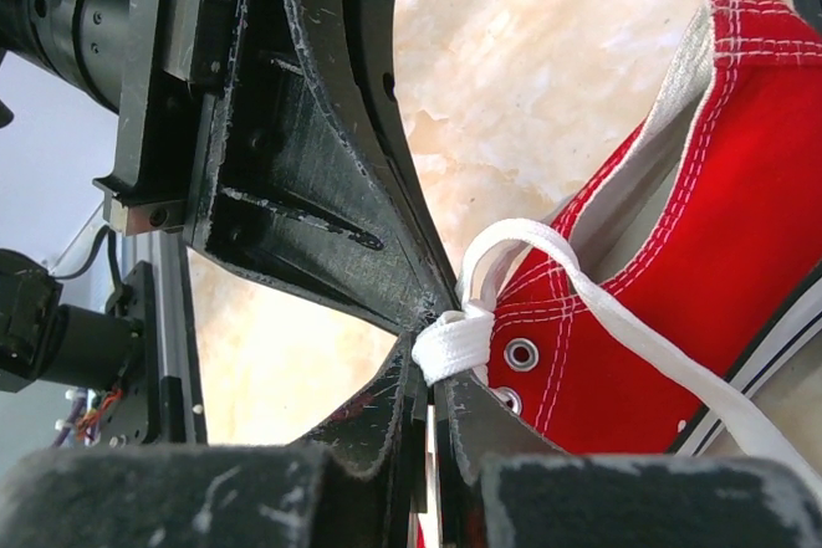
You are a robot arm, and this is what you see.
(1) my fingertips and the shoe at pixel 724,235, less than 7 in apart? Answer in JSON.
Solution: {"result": true}
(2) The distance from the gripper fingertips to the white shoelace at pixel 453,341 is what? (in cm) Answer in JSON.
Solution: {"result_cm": 2}
